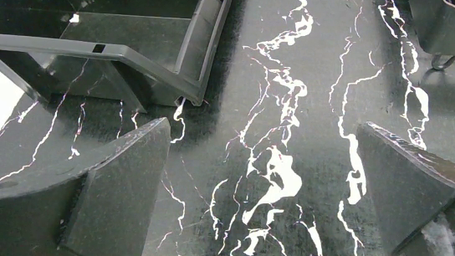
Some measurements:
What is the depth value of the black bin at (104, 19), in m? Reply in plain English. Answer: The distance between the lens and the black bin at (104, 19) is 0.332 metres.
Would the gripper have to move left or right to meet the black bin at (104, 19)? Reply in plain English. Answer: With respect to the fingers, the black bin at (104, 19) is located on the left.
